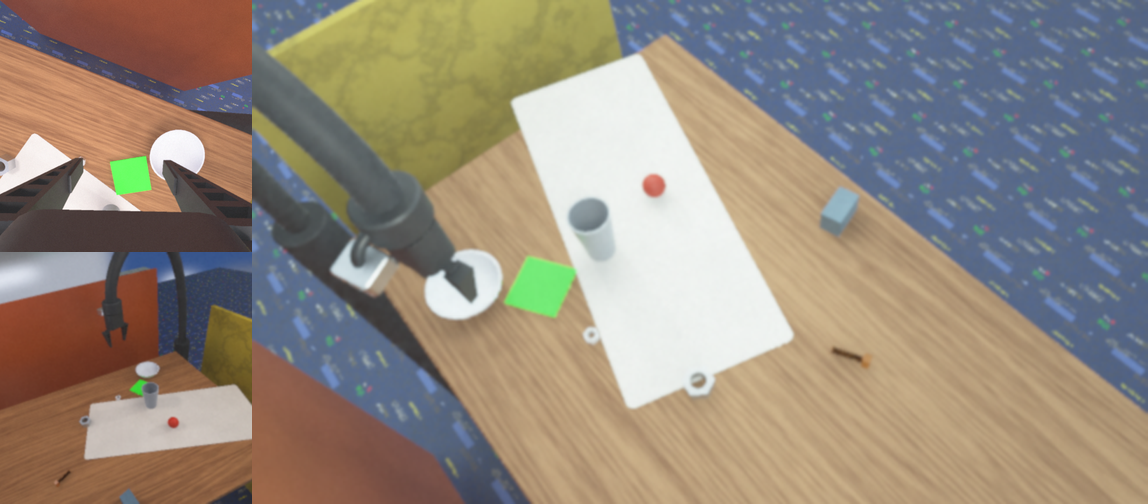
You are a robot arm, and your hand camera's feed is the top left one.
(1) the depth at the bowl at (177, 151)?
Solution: 324 mm
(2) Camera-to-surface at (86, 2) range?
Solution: 457 mm
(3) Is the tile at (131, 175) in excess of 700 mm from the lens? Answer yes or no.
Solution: no
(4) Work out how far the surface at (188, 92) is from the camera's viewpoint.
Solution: 1094 mm
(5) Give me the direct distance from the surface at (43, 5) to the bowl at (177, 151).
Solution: 760 mm
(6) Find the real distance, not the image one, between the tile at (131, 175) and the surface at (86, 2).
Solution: 539 mm
